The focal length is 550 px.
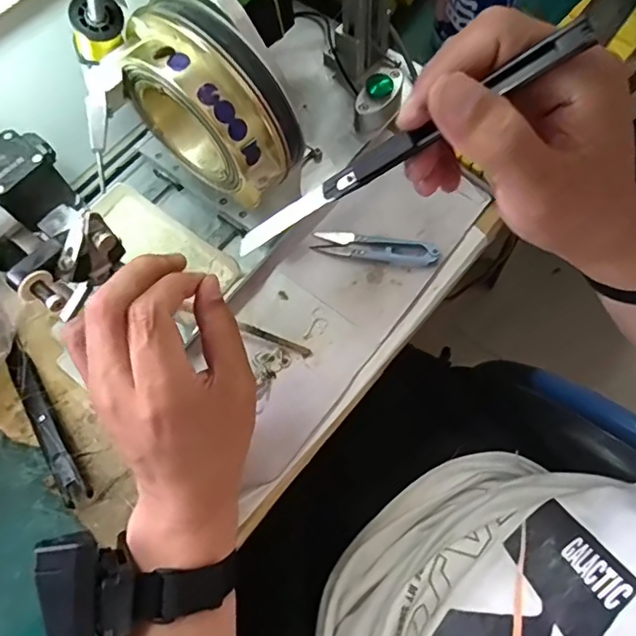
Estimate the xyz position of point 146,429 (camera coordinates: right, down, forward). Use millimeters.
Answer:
(-89, 57, 294)

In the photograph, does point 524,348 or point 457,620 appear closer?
point 457,620

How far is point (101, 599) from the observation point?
300mm

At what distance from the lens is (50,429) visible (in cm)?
40.0

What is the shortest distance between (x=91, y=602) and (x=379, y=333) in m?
0.247

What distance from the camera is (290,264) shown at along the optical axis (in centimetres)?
44.5

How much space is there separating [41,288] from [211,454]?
13.2 centimetres

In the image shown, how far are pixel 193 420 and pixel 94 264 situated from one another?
0.113 m

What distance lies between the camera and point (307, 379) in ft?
1.361

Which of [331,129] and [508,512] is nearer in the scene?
[508,512]

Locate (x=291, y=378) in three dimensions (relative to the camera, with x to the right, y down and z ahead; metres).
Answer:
(-0.020, 0.044, 0.414)

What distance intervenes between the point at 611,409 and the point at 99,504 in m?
0.455

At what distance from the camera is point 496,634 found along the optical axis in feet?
1.155

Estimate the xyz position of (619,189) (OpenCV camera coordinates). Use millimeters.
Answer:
(132, -56, 232)

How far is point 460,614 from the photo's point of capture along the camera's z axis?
1.241 feet

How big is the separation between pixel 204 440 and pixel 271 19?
32.1cm

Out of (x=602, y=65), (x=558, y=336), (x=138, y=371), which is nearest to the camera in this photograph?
(x=602, y=65)

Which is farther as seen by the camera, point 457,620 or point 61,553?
point 457,620

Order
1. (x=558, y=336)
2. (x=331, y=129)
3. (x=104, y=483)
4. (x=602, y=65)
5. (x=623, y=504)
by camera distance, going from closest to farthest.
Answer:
(x=602, y=65)
(x=623, y=504)
(x=104, y=483)
(x=331, y=129)
(x=558, y=336)

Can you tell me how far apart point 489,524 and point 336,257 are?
0.231m

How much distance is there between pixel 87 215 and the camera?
0.301 metres

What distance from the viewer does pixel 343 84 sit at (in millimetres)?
489

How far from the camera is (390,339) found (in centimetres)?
42.6
